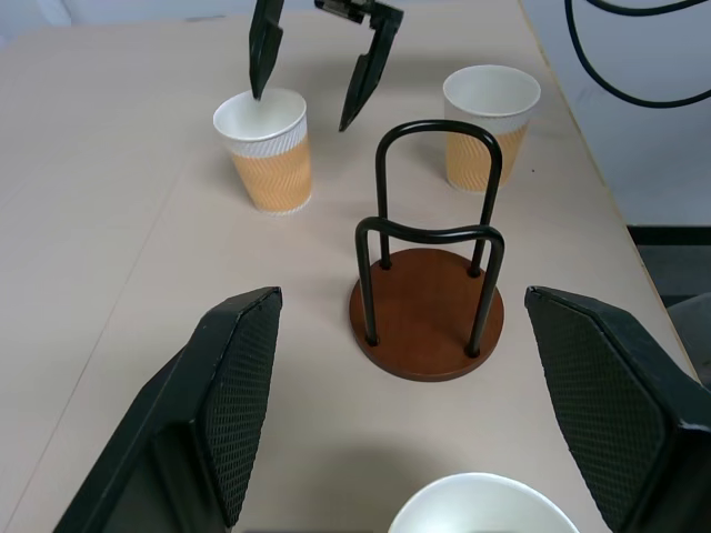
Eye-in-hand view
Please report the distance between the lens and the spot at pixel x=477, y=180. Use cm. Approx. 36.7cm
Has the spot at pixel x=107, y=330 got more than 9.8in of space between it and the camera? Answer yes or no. Yes
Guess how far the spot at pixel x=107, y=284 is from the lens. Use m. Approx. 0.351m
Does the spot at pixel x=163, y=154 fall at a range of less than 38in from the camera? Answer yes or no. Yes
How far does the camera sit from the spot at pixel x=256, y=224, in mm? Approx. 378mm
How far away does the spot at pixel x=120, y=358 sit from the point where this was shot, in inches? Approx. 12.1in
